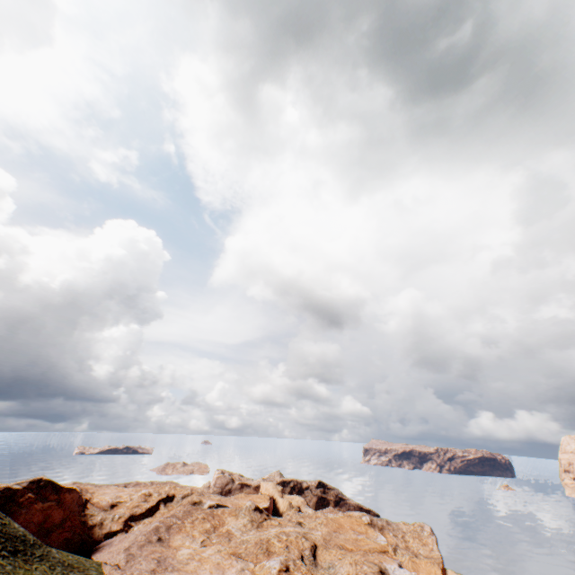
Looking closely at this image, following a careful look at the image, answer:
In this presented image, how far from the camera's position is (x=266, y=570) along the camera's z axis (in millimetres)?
31703

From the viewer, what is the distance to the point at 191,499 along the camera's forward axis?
5700 centimetres

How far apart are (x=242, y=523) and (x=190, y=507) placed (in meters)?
9.94

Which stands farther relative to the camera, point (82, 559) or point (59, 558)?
point (82, 559)

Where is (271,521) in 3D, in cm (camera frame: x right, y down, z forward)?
(-282, 4195, 5153)

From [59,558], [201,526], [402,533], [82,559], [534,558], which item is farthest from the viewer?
[534,558]

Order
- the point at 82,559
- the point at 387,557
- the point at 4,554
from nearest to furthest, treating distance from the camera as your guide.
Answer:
the point at 4,554 < the point at 82,559 < the point at 387,557

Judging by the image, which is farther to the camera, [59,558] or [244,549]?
[244,549]

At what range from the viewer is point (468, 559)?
6606 centimetres

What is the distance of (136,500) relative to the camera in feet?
193

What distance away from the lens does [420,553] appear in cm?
5381

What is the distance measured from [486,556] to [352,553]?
59040 mm

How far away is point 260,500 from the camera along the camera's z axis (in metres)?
70.8

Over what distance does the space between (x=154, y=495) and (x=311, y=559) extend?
42900 mm

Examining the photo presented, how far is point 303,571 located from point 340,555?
6.38 m

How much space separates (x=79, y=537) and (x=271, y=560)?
30369 mm

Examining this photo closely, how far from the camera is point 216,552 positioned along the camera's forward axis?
3562 cm

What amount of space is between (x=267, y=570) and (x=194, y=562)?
8458 millimetres

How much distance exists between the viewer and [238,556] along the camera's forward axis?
36562mm

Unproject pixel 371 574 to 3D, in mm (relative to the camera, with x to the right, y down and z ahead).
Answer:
(9272, 31685, 31734)

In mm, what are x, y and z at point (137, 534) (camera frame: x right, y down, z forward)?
(-23064, 37797, 44062)

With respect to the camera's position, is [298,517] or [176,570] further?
[298,517]

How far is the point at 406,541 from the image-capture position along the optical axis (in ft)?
191
